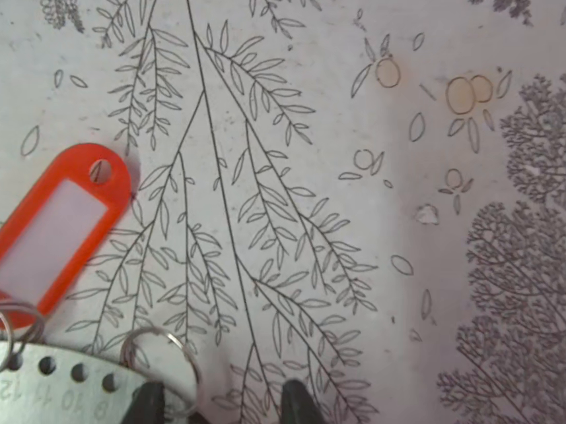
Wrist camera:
the red key tag physical width: 0.9 inches
